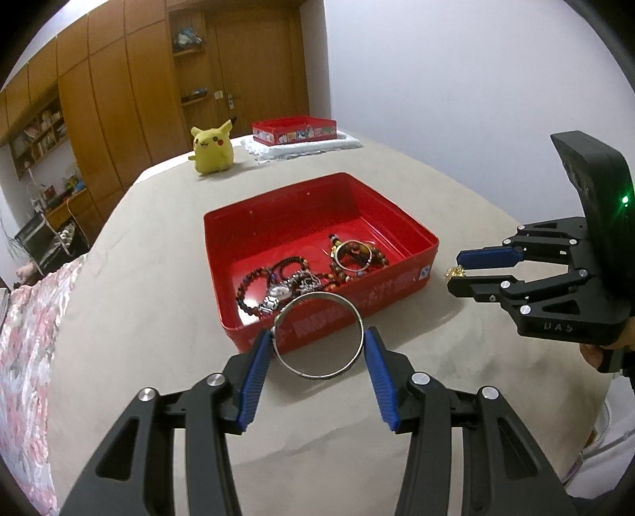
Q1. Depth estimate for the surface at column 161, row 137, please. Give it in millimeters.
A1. 1509

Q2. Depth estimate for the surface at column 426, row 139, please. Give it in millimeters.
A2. 1145

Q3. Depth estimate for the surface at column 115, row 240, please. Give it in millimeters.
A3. 447

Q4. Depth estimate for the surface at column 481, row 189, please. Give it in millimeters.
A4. 944

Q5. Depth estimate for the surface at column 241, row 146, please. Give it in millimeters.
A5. 877

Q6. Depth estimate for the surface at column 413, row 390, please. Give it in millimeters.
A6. 69

